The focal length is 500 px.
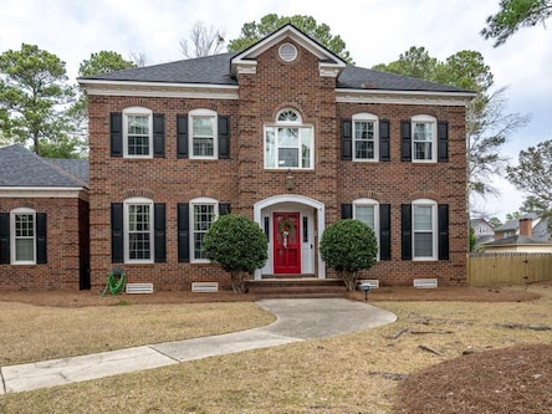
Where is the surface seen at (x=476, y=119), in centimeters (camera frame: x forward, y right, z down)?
(2933, 1163, -505)

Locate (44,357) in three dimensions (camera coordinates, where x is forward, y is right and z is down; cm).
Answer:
(641, -300, 194)

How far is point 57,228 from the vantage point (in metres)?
15.9

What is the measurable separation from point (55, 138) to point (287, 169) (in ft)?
76.2

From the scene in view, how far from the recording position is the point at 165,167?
48.3 feet

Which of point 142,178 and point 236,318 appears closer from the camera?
point 236,318

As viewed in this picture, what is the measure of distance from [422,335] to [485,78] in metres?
26.2

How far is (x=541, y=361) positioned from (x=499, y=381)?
0.63 metres

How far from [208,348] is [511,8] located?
57.1ft

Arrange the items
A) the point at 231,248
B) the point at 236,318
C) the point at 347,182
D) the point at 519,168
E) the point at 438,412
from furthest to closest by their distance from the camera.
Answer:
the point at 519,168 → the point at 347,182 → the point at 231,248 → the point at 236,318 → the point at 438,412

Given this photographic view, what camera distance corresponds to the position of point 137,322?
913cm

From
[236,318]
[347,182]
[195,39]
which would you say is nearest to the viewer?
[236,318]

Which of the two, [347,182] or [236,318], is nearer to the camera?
[236,318]

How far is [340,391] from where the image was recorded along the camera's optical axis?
4.80 meters

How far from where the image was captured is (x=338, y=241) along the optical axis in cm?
1375

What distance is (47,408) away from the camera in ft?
14.3

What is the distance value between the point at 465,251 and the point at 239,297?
771 centimetres

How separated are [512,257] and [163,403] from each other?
58.9ft

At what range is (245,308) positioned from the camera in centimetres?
1101

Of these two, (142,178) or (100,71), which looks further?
(100,71)

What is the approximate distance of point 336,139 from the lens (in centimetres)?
1524

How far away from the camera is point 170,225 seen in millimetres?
14738

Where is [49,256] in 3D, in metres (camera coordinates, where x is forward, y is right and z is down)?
(15.75, -7.20, 1.58)
